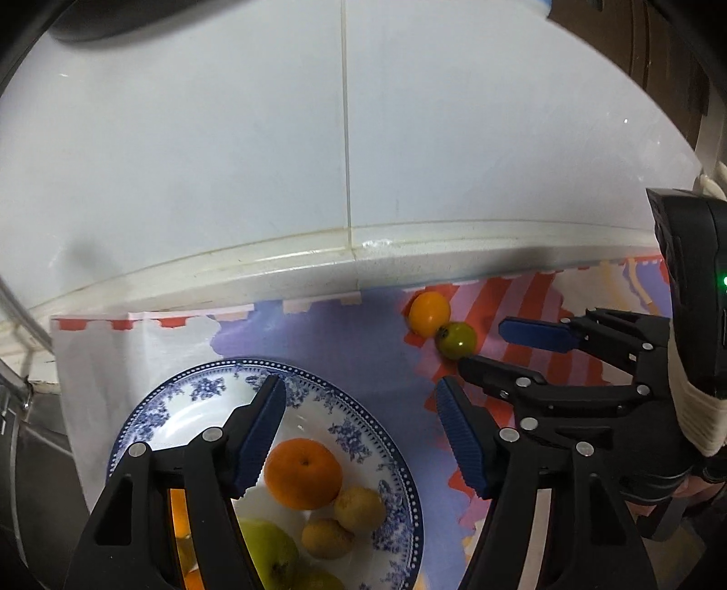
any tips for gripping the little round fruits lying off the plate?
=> Close the jaws slowly with light force, since they're smooth and could roll away or get squashed.
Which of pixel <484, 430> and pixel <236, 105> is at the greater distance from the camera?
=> pixel <236, 105>
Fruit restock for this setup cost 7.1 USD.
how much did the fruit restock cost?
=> 7.1 USD
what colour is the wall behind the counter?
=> white, slightly bluish
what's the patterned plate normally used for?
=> It's used for holding and serving food.
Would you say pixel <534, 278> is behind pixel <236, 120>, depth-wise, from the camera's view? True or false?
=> true
